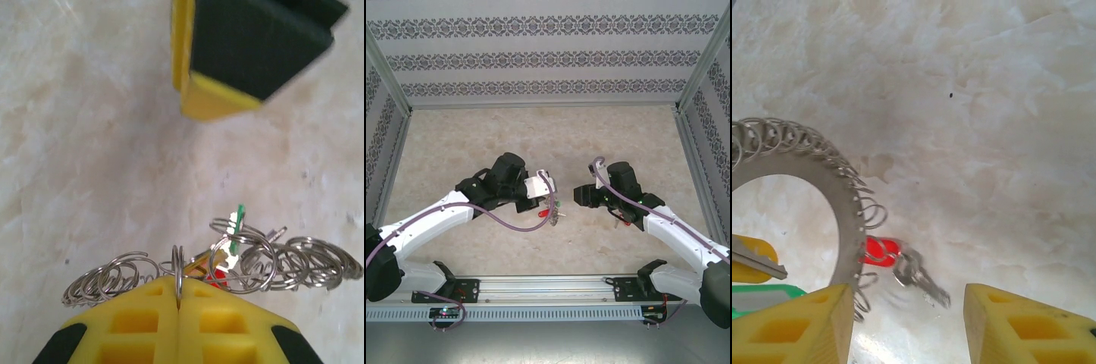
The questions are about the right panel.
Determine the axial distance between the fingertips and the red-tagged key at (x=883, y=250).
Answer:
13.1 cm
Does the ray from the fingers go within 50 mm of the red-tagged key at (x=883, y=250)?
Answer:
no
